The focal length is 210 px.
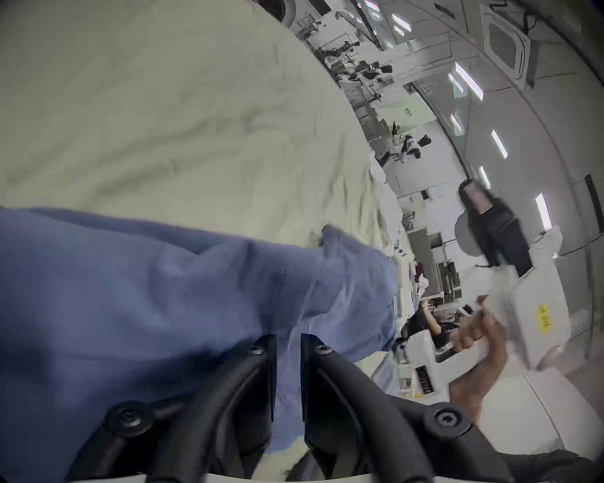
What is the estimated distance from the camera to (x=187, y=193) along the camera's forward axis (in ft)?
0.351

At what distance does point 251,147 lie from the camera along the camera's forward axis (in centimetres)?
17.1

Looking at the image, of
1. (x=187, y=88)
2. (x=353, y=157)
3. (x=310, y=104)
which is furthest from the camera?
(x=353, y=157)

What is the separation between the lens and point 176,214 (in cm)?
9.9

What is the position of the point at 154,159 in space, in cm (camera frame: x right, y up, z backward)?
(-8.1, 4.6, -9.0)

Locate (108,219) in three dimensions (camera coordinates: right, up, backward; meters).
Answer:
(-0.085, 0.010, -0.065)

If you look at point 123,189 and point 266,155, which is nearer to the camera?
point 123,189

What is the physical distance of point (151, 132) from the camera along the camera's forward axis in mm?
90

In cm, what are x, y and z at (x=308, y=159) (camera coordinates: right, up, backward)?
(0.9, 11.0, -26.3)

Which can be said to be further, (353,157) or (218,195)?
(353,157)

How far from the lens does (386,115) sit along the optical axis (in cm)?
433.2

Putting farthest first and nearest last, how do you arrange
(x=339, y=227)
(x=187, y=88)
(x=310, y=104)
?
1. (x=310, y=104)
2. (x=339, y=227)
3. (x=187, y=88)

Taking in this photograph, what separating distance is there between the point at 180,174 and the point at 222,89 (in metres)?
0.113

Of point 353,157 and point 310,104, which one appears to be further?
point 353,157

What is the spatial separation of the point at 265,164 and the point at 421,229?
3688 mm

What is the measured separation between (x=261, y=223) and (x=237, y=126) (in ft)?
0.299

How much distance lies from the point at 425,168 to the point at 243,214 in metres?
5.294

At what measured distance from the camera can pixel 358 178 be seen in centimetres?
45.9

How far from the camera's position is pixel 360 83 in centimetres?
336.6

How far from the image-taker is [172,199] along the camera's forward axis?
0.097m

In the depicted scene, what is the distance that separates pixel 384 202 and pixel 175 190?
1.862 feet

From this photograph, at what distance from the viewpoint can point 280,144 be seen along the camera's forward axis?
0.705 feet

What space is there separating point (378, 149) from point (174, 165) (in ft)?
16.255
